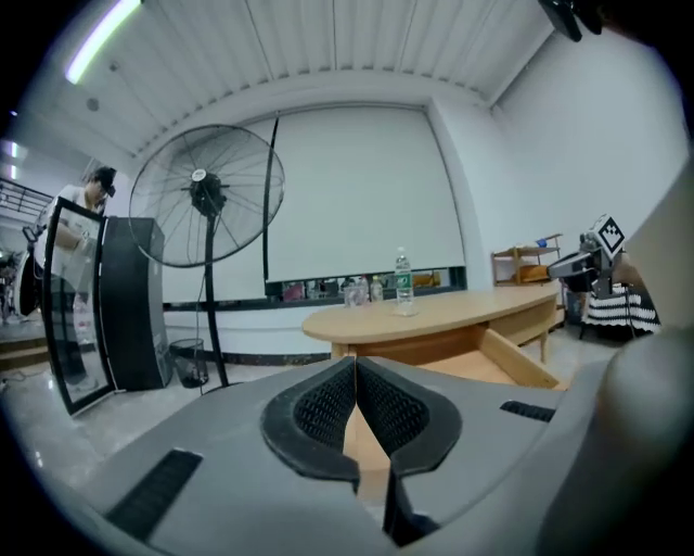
how far away is the spot at pixel (x=493, y=184) from the camera in this shot
Measure in m.
1.1 meters
For my depth test, please say which of the spot at pixel (x=222, y=201) and the spot at pixel (x=398, y=213) is the farther object.
The spot at pixel (x=398, y=213)
So how far away from us is the spot at pixel (x=438, y=272) in this picture? Measure in m.
1.6 meters
Camera-to-spot at pixel (x=467, y=247) range? Measure in m.
1.3 meters
Are the camera and the spot at pixel (x=471, y=249) more than 3 meters apart? Yes or no?
No
What's the as-the-crow-flies distance from the spot at pixel (x=493, y=184) to the spot at pixel (x=236, y=314)? Measure in m.
2.7 meters
What's the straight distance from the spot at pixel (x=222, y=201) over to the spot at pixel (x=467, y=247)? Measure in m.
1.8 meters
What's the 3D distance the spot at pixel (x=398, y=213) to the spot at pixel (x=471, y=249)? Measure in m.
0.7 meters
